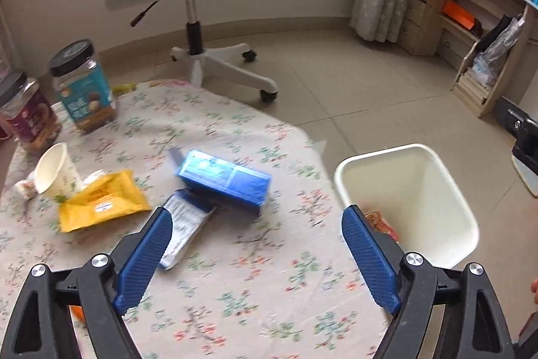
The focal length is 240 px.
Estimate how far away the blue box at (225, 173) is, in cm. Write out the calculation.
Physical size ≈ 4.1 cm
Opposite edges: (218, 194), (230, 161)
Apparent size = √((230 - 218)² + (194 - 161)²) = 35 px
Depth = focal length · physical size / apparent size = 240 · 4.1 / 35 = 28.1 cm
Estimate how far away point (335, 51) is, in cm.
115.6
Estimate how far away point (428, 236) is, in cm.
37.2
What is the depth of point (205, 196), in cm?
29.7
